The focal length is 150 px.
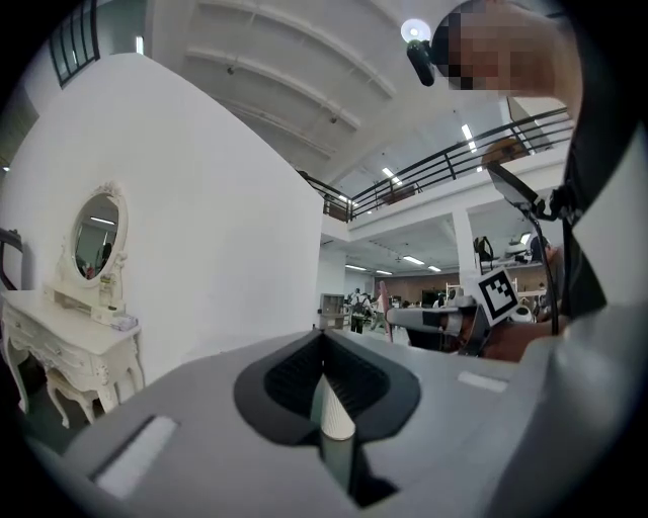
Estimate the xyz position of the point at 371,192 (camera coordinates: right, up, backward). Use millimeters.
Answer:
(1299, 1757, -3795)

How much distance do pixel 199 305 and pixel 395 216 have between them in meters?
3.085

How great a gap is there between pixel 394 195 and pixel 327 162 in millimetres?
3526

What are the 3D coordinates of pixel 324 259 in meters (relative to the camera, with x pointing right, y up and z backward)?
(0.060, -0.036, -4.451)

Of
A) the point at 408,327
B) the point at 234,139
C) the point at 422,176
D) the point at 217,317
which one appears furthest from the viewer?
the point at 422,176

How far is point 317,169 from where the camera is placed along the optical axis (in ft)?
18.803

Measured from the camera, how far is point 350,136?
13.869ft

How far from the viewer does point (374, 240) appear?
156.10 inches

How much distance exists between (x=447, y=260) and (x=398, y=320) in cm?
646.1

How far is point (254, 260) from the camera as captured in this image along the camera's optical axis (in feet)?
3.348

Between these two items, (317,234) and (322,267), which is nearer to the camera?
(317,234)

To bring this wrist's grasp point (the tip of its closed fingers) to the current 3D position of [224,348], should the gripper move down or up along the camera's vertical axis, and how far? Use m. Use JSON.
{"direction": "down", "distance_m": 0.449}

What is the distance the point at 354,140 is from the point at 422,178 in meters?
2.762

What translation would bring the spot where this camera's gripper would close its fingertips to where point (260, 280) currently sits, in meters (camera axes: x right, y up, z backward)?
(-0.442, -0.105, -0.916)

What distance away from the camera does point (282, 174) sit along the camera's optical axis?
123.1cm

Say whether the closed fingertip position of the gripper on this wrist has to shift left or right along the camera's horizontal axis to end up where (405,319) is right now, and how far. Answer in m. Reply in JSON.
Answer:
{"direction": "right", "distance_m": 0.108}

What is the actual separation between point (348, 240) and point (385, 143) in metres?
2.834

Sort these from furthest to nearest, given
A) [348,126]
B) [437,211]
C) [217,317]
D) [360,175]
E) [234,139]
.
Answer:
[360,175], [348,126], [437,211], [234,139], [217,317]

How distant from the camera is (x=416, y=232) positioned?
129.26 inches

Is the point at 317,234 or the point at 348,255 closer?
the point at 317,234

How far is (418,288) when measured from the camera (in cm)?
550.6

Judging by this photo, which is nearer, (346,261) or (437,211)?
(437,211)

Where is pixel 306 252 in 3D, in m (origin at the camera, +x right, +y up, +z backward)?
(-0.135, 0.049, -1.270)

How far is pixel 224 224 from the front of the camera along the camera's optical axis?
0.925 m

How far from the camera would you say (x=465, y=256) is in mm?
1601

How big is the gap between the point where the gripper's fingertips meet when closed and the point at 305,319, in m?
1.169

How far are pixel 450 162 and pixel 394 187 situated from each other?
131.0cm
